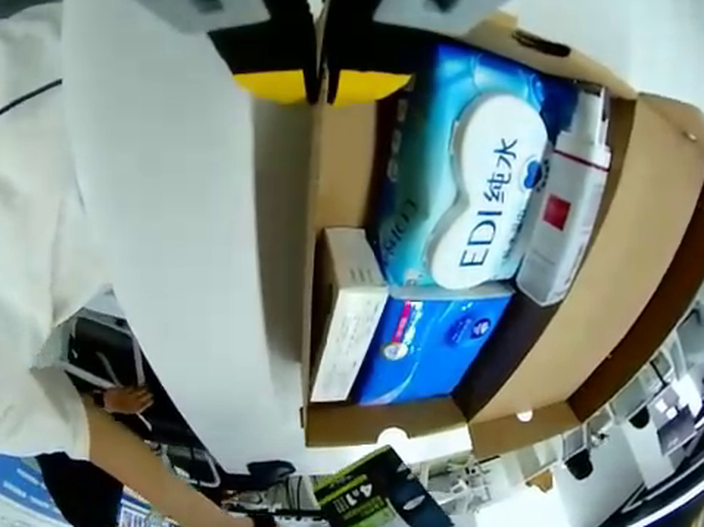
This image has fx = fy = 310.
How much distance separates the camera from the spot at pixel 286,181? 19.0 centimetres
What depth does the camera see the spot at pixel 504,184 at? 14.0 centimetres
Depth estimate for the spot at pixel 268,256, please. 22.3 centimetres
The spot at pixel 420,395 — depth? 25.8 centimetres
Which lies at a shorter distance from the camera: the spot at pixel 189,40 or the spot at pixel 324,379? the spot at pixel 189,40
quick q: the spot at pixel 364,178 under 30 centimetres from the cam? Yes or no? yes
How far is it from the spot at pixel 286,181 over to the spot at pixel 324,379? 13.5 centimetres
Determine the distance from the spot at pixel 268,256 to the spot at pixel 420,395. 17.8 centimetres
